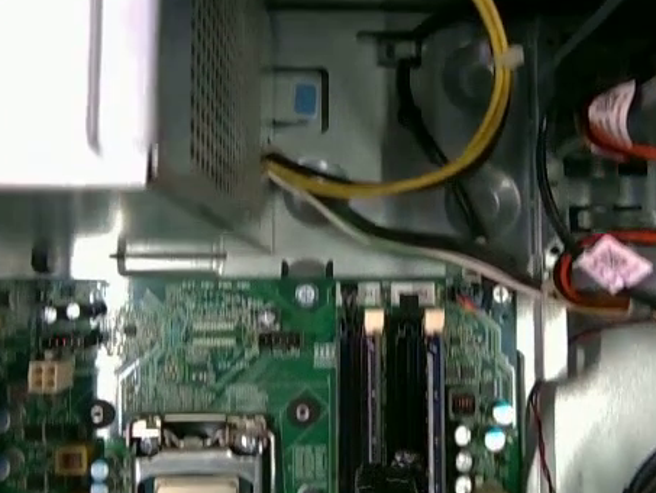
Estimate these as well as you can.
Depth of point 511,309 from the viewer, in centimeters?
approx. 21.4 cm

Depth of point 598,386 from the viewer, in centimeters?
approx. 22.6 cm

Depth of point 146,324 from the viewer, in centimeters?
approx. 21.3 cm

